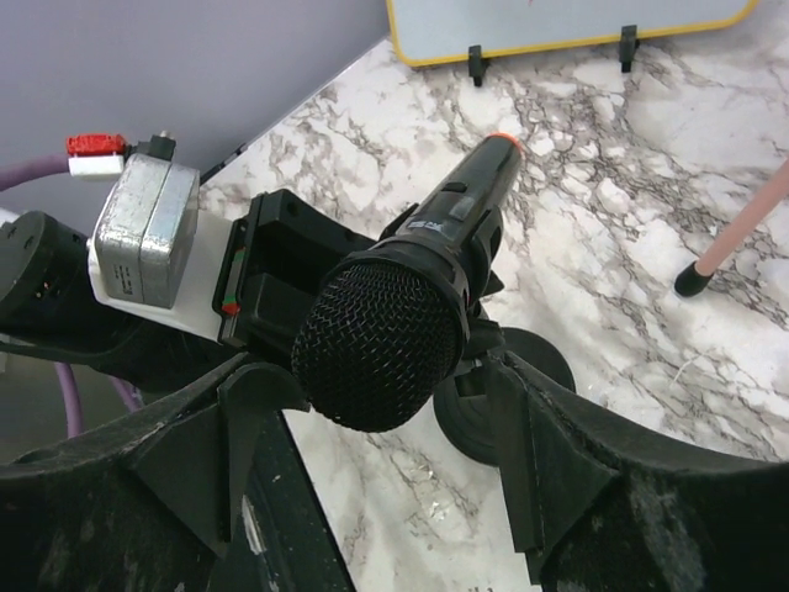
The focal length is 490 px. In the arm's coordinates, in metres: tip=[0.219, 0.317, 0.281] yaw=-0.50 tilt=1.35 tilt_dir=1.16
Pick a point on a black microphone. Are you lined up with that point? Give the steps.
Black microphone: at (382, 336)
Where the gripper would land, going straight down: (516, 469)
Error right in the picture ≈ 0.009 m, ignoring height (the point only appears left of the landing spot because of the viewpoint)
Error up in the picture ≈ 0.000 m
Picture right, in the arm's axes = (cos(yaw), sin(yaw)) = (cos(-0.50), sin(-0.50)) = (0.878, -0.479)
Picture up, in the arm's axes = (-sin(yaw), cos(yaw)) = (0.479, 0.878)
Move = error right × picture right + error up × picture up = 0.009 × (0.878, -0.479) + 0.000 × (0.479, 0.878) = (0.008, -0.004) m
Goal = tip + move = (0.219, 0.317) + (0.008, -0.004) = (0.227, 0.313) m
Length of the move = √(0.008² + (-0.004)²) = 0.009 m
Lined up (within 0.02 m)? 0.009 < 0.02, so yes
